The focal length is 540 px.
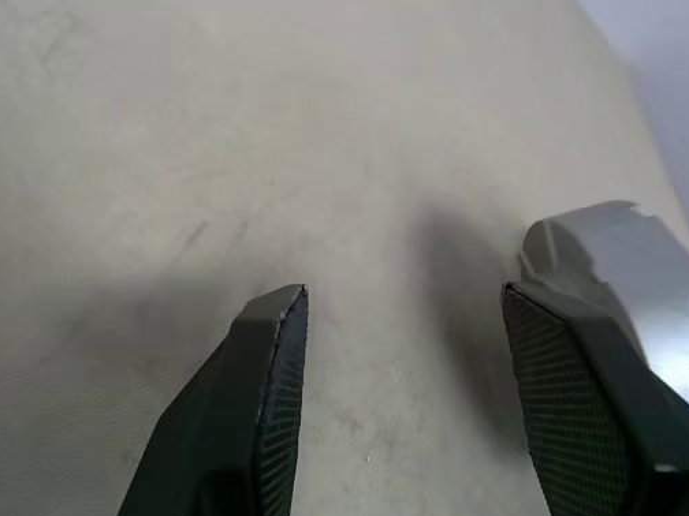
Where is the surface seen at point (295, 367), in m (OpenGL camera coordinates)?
(-0.009, -0.020, -0.098)

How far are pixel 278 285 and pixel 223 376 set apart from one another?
69 mm

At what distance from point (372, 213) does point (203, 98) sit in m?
0.07

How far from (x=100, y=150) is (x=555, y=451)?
0.355ft

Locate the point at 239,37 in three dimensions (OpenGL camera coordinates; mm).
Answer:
(-33, 70, -170)

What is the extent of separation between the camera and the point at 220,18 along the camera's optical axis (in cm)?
16.6

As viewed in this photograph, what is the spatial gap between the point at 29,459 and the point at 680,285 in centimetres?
14.6

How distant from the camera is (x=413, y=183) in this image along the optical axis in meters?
0.21

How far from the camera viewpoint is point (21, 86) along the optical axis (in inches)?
4.47

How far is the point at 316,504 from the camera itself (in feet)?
0.39

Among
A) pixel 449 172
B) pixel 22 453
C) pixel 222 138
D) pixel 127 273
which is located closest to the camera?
pixel 22 453

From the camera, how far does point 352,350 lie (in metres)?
0.15

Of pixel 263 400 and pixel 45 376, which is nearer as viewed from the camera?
pixel 263 400

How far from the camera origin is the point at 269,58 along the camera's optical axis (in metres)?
0.18

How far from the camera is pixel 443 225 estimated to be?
8.28 inches

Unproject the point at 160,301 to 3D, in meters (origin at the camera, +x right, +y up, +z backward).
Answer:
(-0.039, -0.009, -0.116)

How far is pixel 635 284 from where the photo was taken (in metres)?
0.13

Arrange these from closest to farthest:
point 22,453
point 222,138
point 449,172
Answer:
1. point 22,453
2. point 222,138
3. point 449,172

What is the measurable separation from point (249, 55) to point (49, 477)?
0.13m

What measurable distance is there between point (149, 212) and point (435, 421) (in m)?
0.10

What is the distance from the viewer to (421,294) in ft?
0.60

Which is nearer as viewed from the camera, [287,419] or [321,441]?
[287,419]

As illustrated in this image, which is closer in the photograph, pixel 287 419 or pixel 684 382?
pixel 287 419
